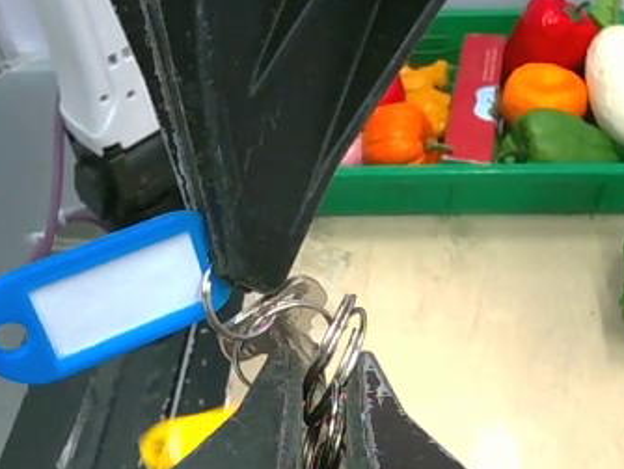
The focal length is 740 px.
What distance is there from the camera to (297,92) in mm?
137

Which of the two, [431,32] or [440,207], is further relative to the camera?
[431,32]

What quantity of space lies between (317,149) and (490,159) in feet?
1.643

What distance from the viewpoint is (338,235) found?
639 mm

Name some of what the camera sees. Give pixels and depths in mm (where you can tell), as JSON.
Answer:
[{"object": "blue tag", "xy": [95, 298], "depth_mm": 130}, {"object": "keyring", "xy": [274, 313]}]

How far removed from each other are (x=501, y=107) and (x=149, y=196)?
330 millimetres

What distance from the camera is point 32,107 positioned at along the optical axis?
788 millimetres

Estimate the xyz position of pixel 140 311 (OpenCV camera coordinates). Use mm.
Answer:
(-31, 14, 134)

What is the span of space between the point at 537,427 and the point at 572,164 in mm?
215

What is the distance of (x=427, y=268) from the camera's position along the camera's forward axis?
1.980ft

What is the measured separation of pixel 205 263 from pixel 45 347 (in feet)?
0.104

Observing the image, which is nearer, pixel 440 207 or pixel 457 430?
pixel 457 430

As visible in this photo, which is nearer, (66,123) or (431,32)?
(66,123)

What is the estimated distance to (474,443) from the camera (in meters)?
0.494

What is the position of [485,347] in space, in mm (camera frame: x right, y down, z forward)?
(131, 85, 547)

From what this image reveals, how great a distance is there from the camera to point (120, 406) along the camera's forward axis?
1.753 ft

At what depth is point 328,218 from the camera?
65.3cm

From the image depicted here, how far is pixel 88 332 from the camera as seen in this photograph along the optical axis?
0.431 feet
